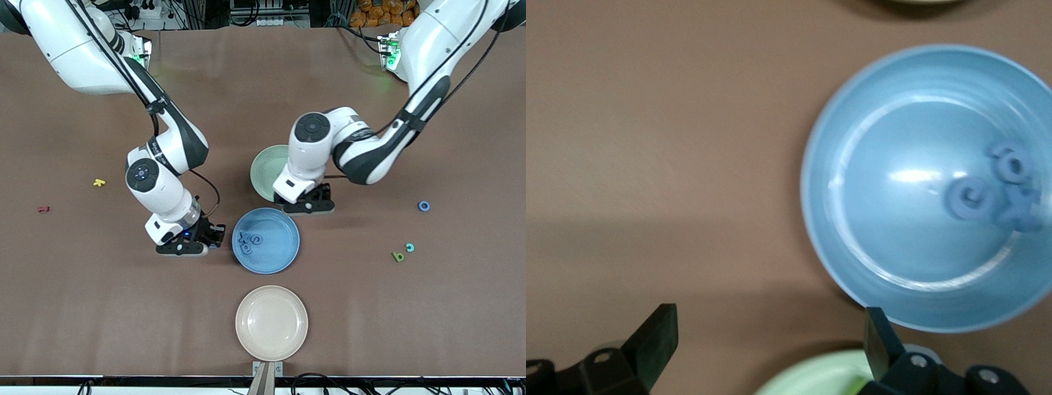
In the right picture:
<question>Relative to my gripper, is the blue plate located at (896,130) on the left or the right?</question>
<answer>right</answer>
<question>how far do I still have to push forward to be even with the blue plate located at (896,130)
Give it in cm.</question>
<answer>approx. 8.1 centimeters</answer>
